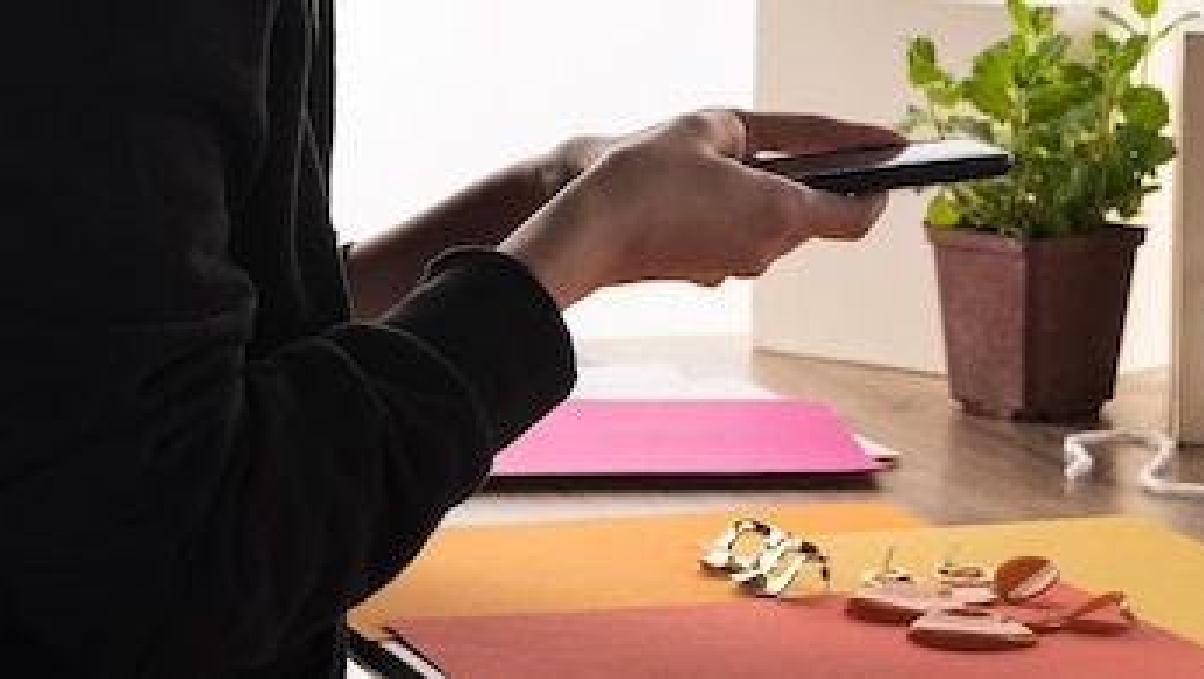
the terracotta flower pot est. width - 0.09 meters
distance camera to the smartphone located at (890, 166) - 1.49 meters
